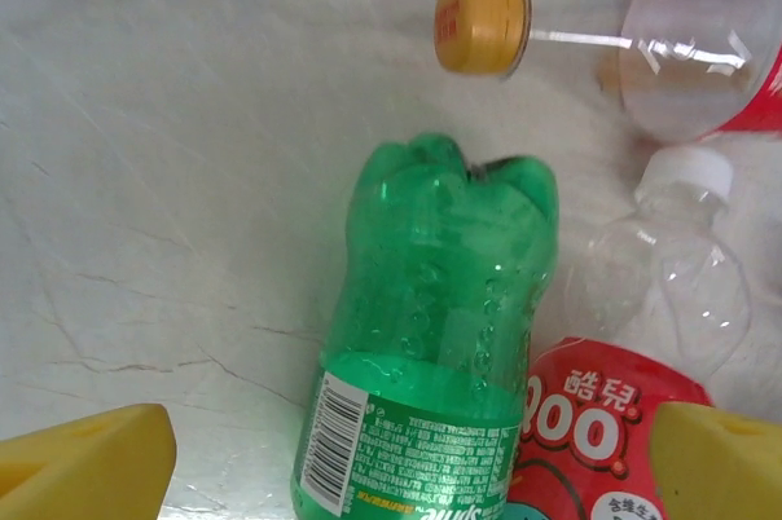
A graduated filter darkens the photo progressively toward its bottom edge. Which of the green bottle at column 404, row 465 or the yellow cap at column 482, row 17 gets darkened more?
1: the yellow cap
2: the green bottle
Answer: 2
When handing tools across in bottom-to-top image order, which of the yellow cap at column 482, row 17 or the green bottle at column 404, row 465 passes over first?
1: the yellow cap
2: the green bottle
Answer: 2
